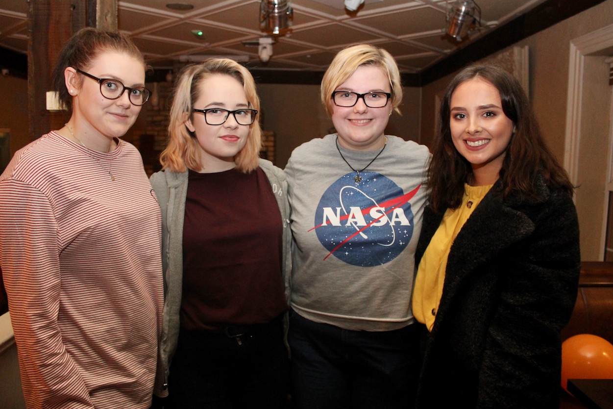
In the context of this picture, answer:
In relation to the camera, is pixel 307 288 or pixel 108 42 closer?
pixel 108 42

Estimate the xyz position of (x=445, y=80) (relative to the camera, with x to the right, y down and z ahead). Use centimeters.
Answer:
(222, -197, 705)

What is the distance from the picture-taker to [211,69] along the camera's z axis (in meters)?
1.58

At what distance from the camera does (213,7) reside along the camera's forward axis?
4.46 metres

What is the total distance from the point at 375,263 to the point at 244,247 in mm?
454

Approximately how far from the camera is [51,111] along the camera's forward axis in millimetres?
1790

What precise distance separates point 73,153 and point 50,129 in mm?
776

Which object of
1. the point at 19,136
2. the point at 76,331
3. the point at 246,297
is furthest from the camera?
the point at 19,136

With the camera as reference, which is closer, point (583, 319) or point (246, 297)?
point (246, 297)

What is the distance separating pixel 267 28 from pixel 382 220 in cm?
414

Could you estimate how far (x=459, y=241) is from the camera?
1.37 meters

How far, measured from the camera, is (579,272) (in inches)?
47.1

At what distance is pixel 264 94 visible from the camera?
8.53 m

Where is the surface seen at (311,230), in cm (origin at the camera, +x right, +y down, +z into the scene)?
(2, 9, 157)

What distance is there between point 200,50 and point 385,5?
3.19 m

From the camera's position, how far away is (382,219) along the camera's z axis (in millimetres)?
1557

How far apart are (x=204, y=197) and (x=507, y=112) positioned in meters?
1.02

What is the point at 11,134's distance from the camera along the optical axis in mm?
5563

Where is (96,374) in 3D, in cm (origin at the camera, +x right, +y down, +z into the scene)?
(-59, 48, 125)

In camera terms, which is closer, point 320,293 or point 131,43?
point 131,43

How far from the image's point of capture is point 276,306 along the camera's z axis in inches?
61.8

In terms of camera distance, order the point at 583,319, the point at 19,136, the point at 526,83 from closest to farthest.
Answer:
the point at 583,319, the point at 526,83, the point at 19,136

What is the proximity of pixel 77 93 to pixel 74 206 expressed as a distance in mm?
333
